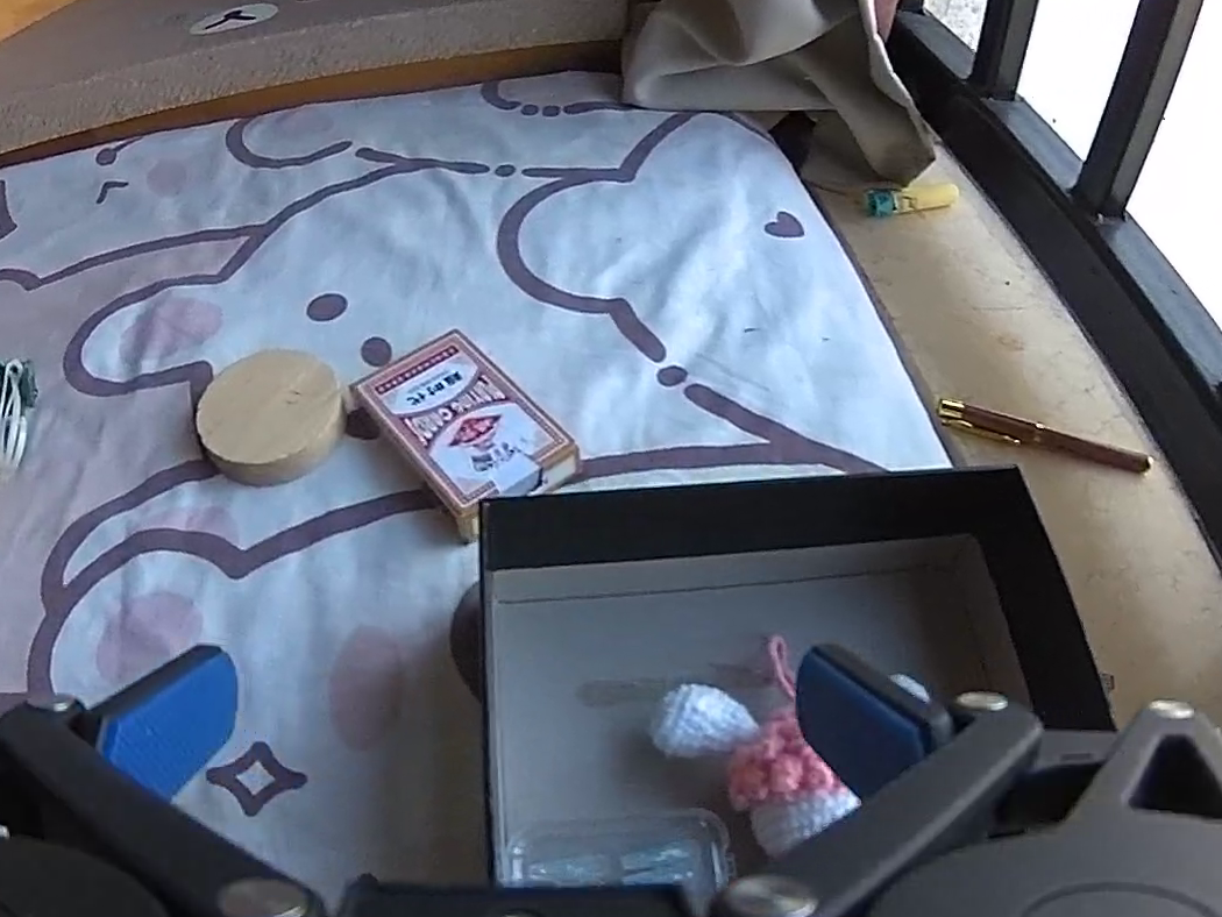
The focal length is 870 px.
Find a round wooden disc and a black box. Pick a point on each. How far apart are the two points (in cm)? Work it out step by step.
Round wooden disc: at (269, 416), depth ~ 36.2 cm
Black box: at (611, 599), depth ~ 31.5 cm
Difference in the image plane ~ 15.7 cm
Depth difference = 36.2 - 31.5 = 4.7 cm
Total distance = sqrt(difference in the image plane**2 + depth difference**2) = sqrt(15.7**2 + 4.7**2) = 16.4 cm
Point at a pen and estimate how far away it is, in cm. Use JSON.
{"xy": [980, 421], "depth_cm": 42.7}
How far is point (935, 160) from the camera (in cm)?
56.0
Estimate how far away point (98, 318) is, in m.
0.429
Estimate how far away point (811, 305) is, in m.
0.421
